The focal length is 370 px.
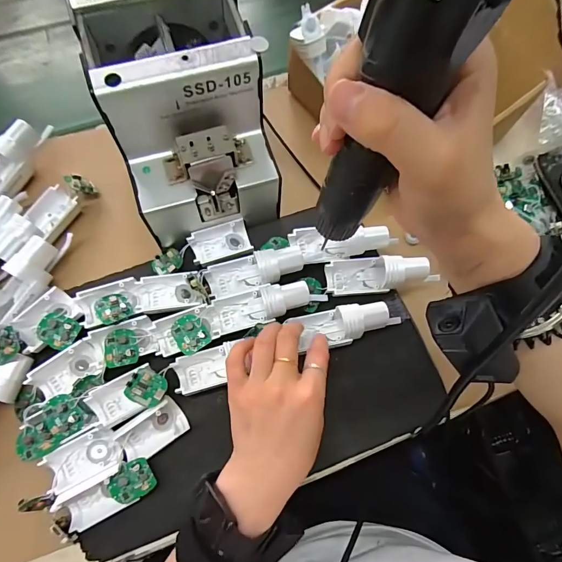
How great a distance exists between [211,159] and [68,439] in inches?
10.24

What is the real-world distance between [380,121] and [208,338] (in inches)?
9.32

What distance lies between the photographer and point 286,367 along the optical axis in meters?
0.26

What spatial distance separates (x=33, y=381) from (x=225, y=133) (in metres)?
0.27

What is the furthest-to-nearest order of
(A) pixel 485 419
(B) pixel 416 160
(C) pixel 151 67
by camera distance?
(A) pixel 485 419 → (C) pixel 151 67 → (B) pixel 416 160

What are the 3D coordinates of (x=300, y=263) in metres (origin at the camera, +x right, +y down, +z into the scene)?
(0.017, -0.013, 0.349)

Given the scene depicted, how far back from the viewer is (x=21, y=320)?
336 mm

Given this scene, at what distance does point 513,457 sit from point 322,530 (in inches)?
12.60

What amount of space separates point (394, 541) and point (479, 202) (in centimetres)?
34.7

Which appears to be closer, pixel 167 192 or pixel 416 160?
pixel 416 160

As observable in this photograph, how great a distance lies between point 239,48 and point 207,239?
0.16 meters

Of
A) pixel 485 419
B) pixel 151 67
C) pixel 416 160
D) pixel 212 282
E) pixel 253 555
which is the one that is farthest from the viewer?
pixel 485 419

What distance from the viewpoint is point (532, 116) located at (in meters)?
0.43

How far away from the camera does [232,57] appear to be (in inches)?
11.80

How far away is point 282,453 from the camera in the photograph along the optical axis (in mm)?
244

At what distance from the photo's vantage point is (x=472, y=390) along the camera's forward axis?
1.220ft

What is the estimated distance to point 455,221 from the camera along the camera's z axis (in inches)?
7.17

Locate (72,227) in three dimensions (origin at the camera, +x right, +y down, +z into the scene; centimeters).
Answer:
(-21.7, -5.2, 39.6)

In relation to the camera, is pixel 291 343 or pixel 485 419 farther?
pixel 485 419

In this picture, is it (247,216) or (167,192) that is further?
(247,216)

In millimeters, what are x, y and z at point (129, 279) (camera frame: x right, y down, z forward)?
(-142, 2, 350)

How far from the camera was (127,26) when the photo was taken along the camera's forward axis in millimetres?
338

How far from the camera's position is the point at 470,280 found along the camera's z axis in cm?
21.8
